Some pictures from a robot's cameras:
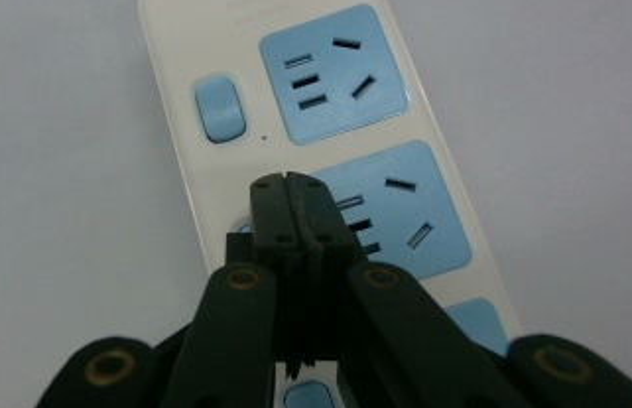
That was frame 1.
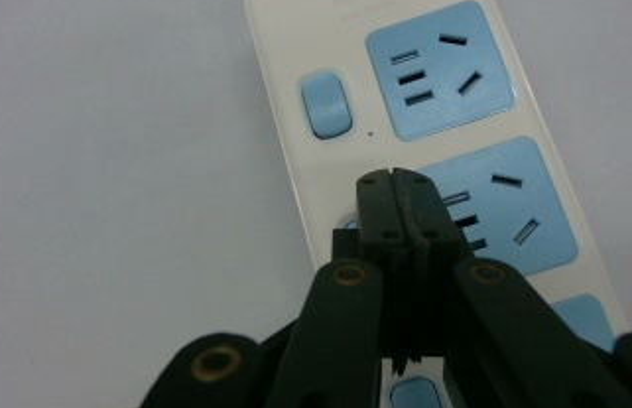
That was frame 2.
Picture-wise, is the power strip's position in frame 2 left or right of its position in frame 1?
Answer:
Right
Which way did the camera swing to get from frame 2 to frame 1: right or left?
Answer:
Right
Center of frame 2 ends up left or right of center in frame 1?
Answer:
Left
